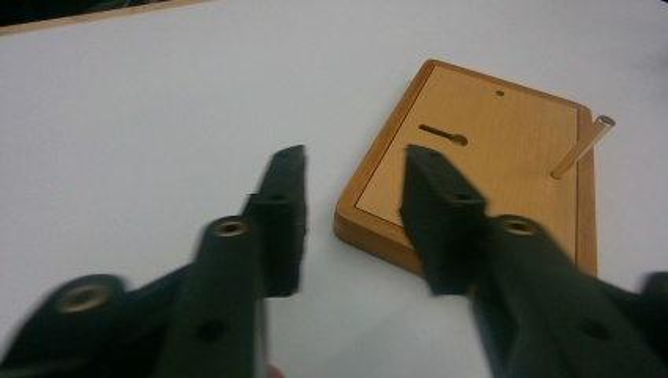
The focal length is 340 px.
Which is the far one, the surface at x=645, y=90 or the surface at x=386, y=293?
It's the surface at x=645, y=90.
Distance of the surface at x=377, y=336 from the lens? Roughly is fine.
Estimated at 15 cm.
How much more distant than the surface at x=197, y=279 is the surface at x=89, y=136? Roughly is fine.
Around 16 cm deeper.
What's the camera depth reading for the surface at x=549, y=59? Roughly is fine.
I'd say 34 cm.
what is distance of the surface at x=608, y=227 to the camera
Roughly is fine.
Somewhere near 20 cm.
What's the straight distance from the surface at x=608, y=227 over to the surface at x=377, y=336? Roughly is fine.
The distance is about 16 cm.
